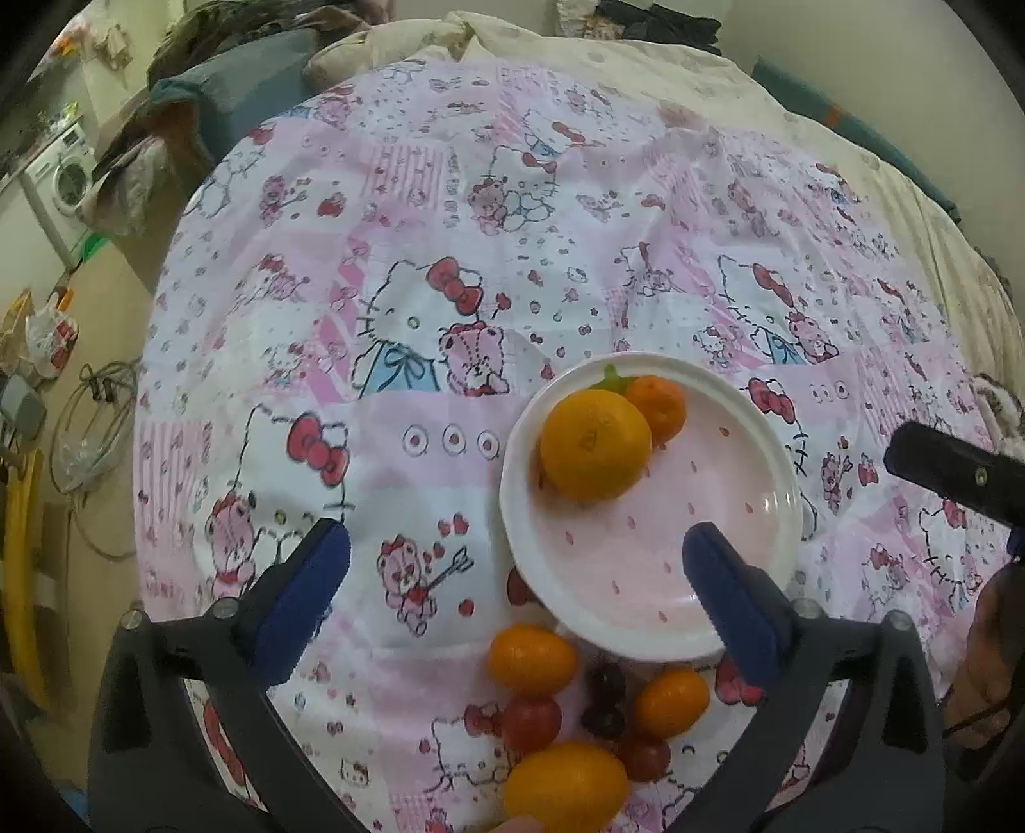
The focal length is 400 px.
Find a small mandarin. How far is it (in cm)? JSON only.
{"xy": [656, 405], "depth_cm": 23.5}
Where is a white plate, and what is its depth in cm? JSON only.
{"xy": [672, 514], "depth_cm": 23.2}
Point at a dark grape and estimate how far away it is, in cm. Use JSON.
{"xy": [604, 680], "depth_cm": 16.8}
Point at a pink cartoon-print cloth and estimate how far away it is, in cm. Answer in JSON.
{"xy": [398, 320], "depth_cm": 26.2}
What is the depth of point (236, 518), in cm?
18.1
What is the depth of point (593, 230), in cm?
33.1
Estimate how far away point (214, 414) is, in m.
0.21
